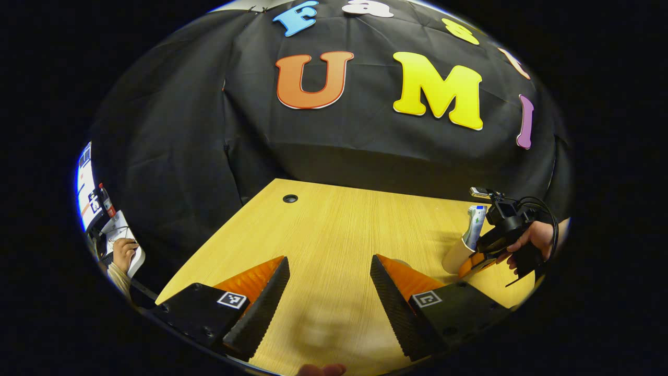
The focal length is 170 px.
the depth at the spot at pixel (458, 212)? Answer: Approximately 47.8 centimeters
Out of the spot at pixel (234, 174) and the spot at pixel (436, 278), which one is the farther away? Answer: The spot at pixel (234, 174)
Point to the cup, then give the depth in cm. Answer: (454, 256), 26.1 centimeters
